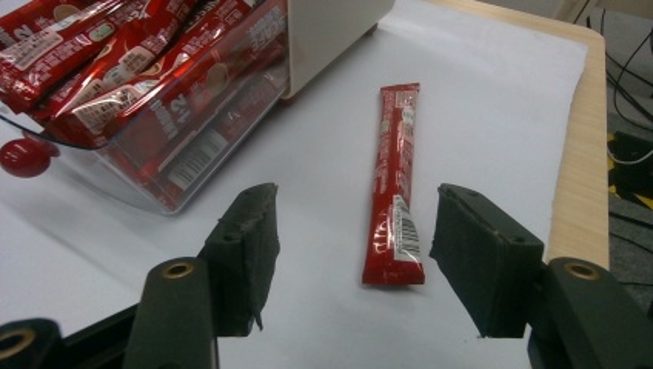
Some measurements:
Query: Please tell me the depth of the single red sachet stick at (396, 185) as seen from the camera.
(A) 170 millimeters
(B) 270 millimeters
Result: A
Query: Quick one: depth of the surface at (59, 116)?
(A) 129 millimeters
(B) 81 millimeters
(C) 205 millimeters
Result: A
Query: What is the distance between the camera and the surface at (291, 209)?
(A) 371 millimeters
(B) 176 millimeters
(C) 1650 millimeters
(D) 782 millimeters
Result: B
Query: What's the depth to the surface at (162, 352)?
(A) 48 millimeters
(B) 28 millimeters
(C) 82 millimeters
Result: A
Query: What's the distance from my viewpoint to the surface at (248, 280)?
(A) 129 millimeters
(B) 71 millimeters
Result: B
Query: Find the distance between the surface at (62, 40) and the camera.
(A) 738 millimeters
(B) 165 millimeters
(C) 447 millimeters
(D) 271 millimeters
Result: B
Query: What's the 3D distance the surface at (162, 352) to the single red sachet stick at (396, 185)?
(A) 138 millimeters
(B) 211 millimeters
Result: A
